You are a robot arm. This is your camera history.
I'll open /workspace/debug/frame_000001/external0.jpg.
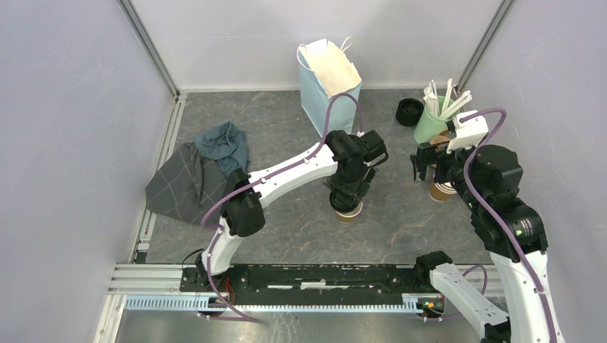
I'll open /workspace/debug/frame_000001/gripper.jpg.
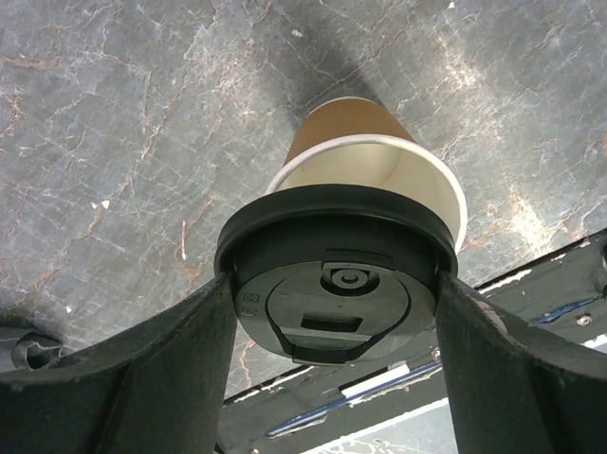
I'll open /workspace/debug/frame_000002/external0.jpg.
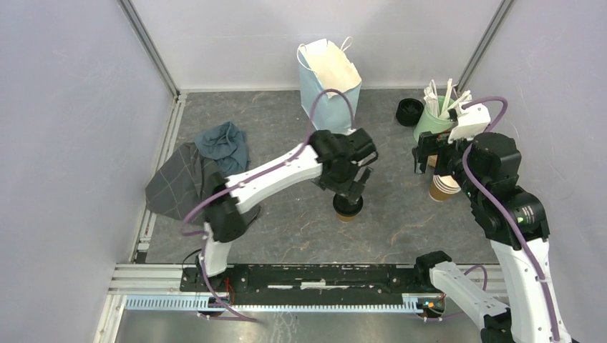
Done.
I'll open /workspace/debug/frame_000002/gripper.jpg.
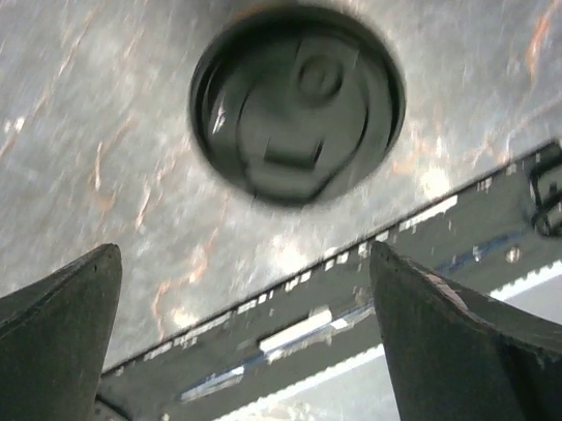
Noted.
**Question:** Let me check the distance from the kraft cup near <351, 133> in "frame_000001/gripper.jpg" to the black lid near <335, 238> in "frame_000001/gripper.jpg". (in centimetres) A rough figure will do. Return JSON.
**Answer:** {"value_cm": 5}

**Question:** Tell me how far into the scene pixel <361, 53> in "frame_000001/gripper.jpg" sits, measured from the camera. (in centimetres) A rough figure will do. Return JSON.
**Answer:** {"value_cm": 22}

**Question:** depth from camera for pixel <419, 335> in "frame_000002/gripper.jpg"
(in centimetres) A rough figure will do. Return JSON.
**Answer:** {"value_cm": 11}

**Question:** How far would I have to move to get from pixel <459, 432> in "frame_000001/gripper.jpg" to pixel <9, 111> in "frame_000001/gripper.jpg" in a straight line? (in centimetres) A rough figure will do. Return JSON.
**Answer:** {"value_cm": 27}

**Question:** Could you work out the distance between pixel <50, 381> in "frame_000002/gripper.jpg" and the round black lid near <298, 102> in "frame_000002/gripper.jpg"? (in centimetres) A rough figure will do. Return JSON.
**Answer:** {"value_cm": 12}

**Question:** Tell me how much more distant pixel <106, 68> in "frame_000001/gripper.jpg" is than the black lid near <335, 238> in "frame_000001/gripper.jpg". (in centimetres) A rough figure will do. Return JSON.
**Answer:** {"value_cm": 10}

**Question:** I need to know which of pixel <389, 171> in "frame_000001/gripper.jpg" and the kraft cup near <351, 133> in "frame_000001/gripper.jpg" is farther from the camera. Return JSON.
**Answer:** {"value": "pixel <389, 171> in \"frame_000001/gripper.jpg\""}

